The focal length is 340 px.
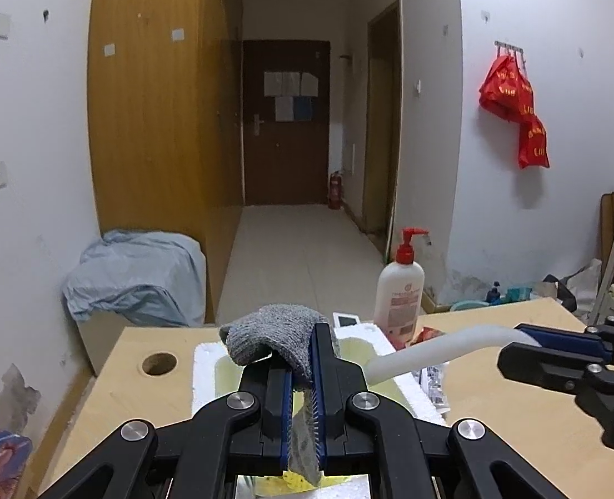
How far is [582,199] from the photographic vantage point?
1.714 meters

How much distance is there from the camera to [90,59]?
1251 millimetres

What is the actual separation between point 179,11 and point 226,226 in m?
1.629

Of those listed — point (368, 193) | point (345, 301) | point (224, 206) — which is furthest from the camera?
point (368, 193)

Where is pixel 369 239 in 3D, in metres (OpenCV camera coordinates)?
(0.592, -0.096, 3.194)

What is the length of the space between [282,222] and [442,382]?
322.8 centimetres

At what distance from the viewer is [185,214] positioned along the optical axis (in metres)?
1.628

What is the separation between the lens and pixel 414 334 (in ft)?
1.860

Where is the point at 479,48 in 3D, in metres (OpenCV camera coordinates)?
(0.871, -1.005, 1.341)

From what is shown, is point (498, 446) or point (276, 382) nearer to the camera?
point (498, 446)

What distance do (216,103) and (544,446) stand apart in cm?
221.9

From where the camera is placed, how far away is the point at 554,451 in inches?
11.79

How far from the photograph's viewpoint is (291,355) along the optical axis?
0.095 m

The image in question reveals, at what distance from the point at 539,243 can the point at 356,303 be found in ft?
4.121

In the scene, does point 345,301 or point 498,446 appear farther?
point 345,301

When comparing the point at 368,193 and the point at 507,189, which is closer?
the point at 507,189

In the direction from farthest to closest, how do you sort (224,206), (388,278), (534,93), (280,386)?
(224,206), (534,93), (388,278), (280,386)

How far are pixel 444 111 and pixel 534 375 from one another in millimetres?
1828

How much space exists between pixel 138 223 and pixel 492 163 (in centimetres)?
187.7

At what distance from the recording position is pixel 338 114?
3.910 meters

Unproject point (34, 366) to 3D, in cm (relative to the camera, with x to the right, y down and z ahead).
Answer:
(-101.5, 44.3, 92.3)

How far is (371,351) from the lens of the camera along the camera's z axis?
0.300 metres

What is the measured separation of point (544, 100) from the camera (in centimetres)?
145.9
